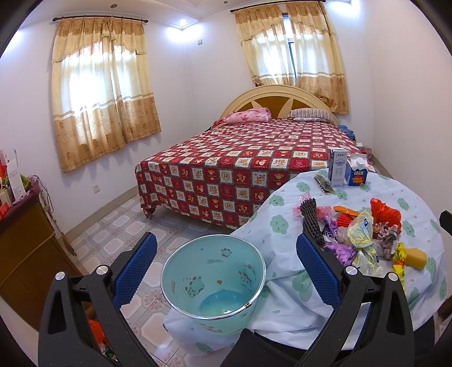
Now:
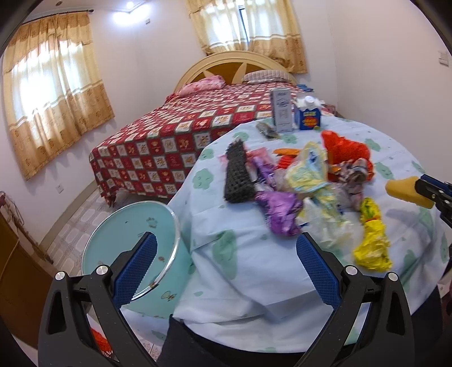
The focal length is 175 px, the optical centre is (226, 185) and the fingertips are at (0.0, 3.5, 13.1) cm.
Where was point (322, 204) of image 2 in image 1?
[368, 255]
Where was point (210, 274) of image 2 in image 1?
[285, 298]
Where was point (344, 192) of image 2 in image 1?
[380, 246]
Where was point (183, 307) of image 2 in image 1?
[262, 321]
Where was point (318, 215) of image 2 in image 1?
[365, 262]
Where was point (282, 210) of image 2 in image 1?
[345, 257]
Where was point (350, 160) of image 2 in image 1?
[387, 222]
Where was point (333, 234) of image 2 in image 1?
[371, 274]
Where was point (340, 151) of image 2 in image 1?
[381, 214]
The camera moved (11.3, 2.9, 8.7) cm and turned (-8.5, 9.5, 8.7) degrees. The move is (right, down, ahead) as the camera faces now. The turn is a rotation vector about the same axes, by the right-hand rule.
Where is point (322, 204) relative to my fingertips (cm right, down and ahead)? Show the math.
In image 1: (368, 255)
Lens distortion: too large to triangulate
Depth by eye ~ 17.0 cm
Right of the camera ~ 10.6 cm
Down from the camera ~ 2.1 cm
From the fingertips = (right, down, depth) - fingertips = (10.6, 2.1, 17.0) - (0.0, 3.5, 13.1) = (10.6, -1.4, 3.9) cm
Is that point where the fingertips would close? no
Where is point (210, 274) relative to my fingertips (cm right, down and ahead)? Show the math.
In image 1: (285, 298)
Lens distortion: too large to triangulate
Depth by eye ~ 21.6 cm
Right of the camera ~ -2.1 cm
Down from the camera ~ 12.1 cm
From the fingertips = (right, down, depth) - fingertips = (-2.1, 12.1, 21.6) - (0.0, 3.5, 13.1) = (-2.1, 8.6, 8.5) cm
Is that point where the fingertips would close? no
